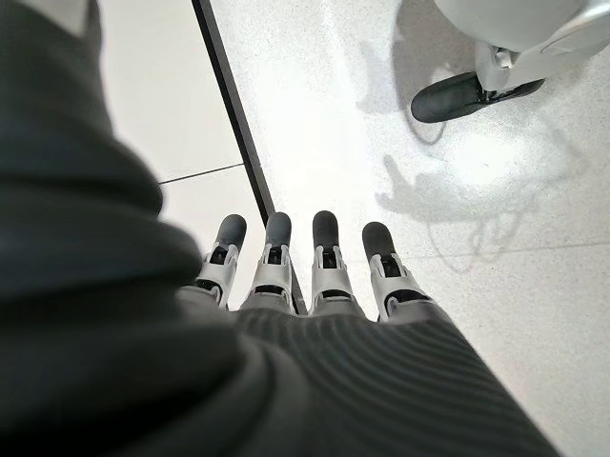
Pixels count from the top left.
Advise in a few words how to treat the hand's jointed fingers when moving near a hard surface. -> Move slowly and avoid hard impacts.
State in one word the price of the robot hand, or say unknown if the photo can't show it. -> Unknown
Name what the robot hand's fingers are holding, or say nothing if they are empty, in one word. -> Nothing
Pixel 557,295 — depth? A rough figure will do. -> 0.58 meters
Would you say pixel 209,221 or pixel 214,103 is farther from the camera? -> Pixel 214,103
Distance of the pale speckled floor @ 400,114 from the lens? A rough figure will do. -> 0.60 meters
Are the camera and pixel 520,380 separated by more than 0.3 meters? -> Yes
